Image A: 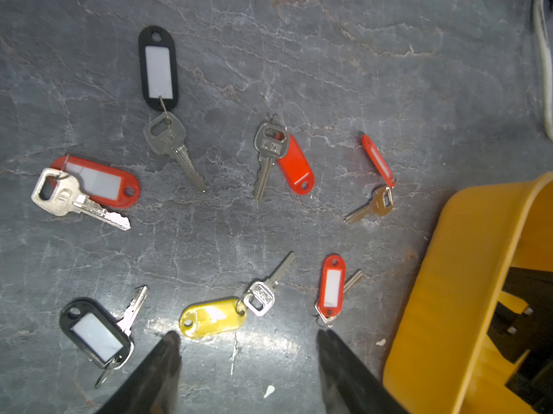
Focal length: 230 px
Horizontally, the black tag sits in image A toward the left.
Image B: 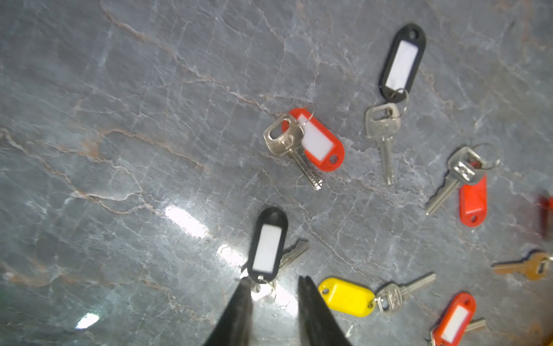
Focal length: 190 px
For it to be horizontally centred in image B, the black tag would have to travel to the left.
